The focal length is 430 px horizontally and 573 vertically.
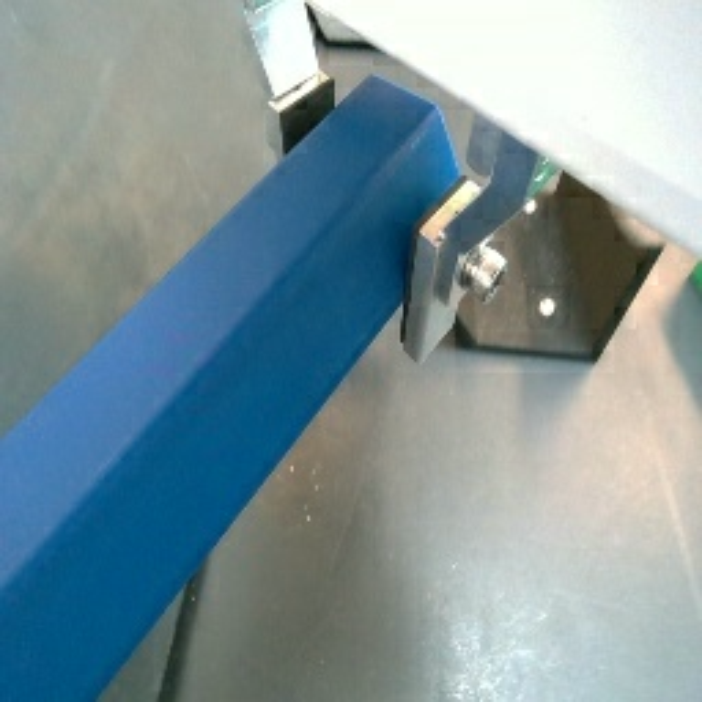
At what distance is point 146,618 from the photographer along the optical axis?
3.80 inches

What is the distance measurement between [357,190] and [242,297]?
0.036 metres

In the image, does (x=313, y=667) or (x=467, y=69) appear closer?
(x=467, y=69)

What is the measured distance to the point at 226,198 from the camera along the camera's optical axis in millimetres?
295

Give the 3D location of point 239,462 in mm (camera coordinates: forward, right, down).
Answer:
(103, -25, 20)

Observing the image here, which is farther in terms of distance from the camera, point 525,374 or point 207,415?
point 525,374

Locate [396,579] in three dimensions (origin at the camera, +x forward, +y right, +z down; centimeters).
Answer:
(21.5, 2.7, 8.6)

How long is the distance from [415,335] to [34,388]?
0.539 feet

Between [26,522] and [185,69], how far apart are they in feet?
0.944

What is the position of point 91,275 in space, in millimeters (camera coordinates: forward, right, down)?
(214, -127, -29)

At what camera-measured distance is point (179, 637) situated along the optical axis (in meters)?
0.204

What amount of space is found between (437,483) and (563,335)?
0.374 ft

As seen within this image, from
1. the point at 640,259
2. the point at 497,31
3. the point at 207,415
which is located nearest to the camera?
the point at 497,31

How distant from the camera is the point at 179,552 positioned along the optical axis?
0.322 ft

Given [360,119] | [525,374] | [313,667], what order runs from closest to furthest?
[360,119]
[313,667]
[525,374]

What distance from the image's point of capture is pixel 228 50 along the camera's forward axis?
344mm

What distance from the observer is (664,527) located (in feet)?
0.732

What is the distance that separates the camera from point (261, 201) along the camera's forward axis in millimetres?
110

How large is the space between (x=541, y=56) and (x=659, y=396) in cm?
26.3

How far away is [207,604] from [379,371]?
138 mm

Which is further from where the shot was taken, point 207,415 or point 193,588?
point 193,588

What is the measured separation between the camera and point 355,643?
202mm

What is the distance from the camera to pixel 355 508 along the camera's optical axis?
0.232m
